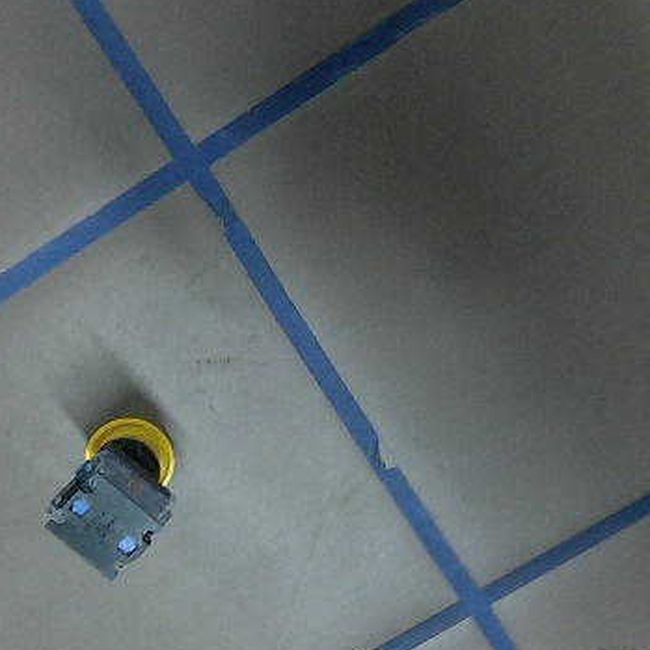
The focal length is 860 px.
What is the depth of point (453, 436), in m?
0.377
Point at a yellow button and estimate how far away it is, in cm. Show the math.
Position in the image: (114, 490)
Opposite edges: (82, 463), (165, 526)
Span in the image = sqrt((165 - 82)^2 + (526 - 463)^2) = 104 px
Physical span ≈ 3.7 cm
Distance from the camera = focal length * physical span / span in the image = 860 * 3.7 / 104 = 30.6 cm
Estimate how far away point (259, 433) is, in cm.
37.5
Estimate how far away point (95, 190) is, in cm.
35.0
